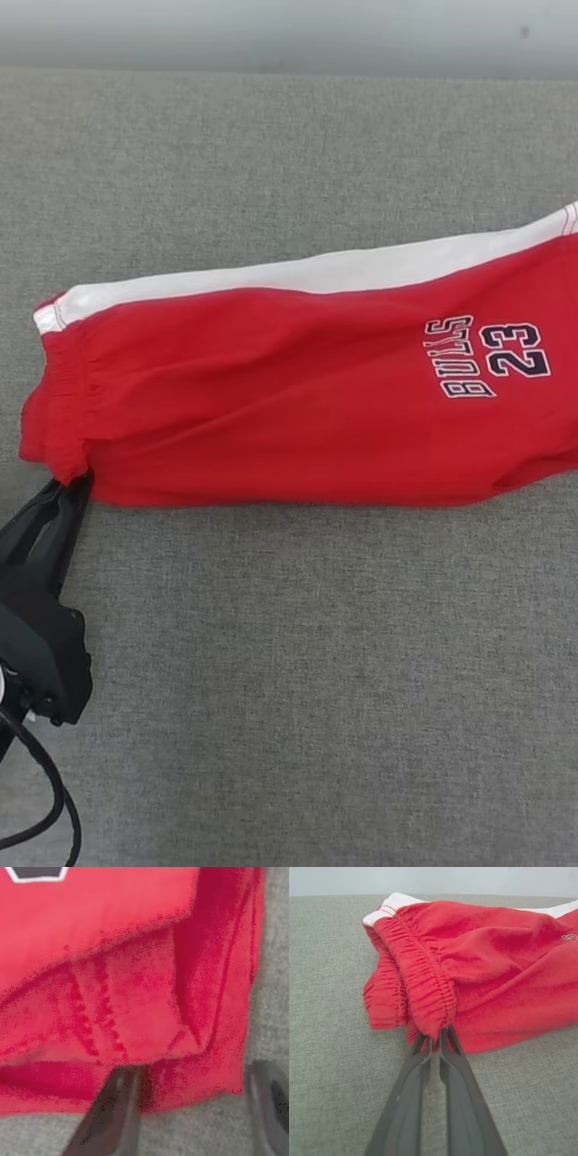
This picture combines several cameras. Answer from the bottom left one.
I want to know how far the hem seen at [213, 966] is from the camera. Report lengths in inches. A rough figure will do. It's roughly 4 in from the lens.
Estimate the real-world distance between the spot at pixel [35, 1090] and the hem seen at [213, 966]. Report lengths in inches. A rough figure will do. Close to 2 in.
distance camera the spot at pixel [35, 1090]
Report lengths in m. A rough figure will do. 0.10 m.
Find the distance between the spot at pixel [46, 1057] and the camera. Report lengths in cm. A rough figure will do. Looks like 9 cm.
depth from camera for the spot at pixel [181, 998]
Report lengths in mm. 94 mm or so.
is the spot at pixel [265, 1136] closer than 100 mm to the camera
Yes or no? yes
